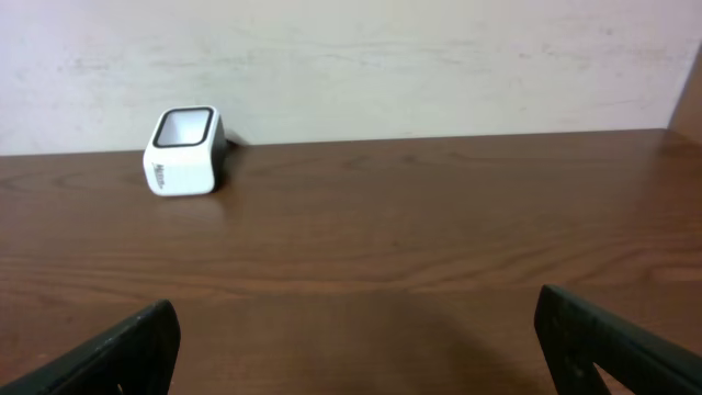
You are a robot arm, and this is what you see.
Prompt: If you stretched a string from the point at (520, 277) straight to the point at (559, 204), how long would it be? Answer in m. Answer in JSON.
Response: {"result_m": 0.152}

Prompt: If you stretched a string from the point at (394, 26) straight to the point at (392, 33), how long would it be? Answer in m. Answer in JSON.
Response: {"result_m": 0.009}

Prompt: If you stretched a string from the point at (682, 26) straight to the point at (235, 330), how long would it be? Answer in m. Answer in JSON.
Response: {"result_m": 0.729}

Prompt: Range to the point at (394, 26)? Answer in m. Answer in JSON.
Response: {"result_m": 0.524}

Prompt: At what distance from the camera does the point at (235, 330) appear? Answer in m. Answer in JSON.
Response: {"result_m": 0.292}

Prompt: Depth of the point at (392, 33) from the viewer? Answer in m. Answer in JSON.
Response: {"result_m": 0.528}

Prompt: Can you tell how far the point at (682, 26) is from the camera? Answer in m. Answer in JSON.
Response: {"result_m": 0.524}

